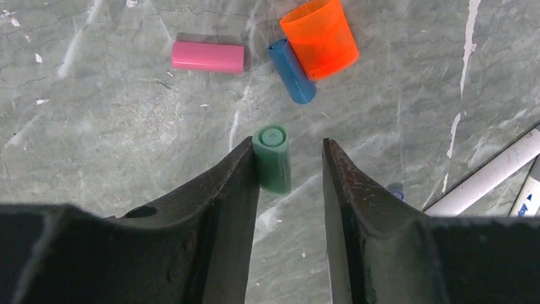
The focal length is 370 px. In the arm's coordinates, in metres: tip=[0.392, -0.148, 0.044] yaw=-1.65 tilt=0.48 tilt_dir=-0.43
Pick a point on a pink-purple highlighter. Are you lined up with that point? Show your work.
Pink-purple highlighter: at (194, 55)
Spot straight below the gripper: (282, 105)
Gap right in the image ≈ -0.039 m
Gap up in the image ≈ 0.031 m
Image right, in the arm's axes = (cos(yaw), sin(yaw)) = (cos(-1.65), sin(-1.65)) = (-0.079, -0.997)
Image up, in the arm's axes = (-sin(yaw), cos(yaw)) = (0.997, -0.079)
Move = gap right · image right + gap up · image up = -0.039 · (-0.079, -0.997) + 0.031 · (0.997, -0.079) = (0.034, 0.036) m
Target = tip + move = (0.392, -0.148) + (0.034, 0.036) = (0.426, -0.112) m
Length of the move = √(0.034² + 0.036²) = 0.050 m
Lined up (within 0.02 m)? 0.050 ≥ 0.02, so no
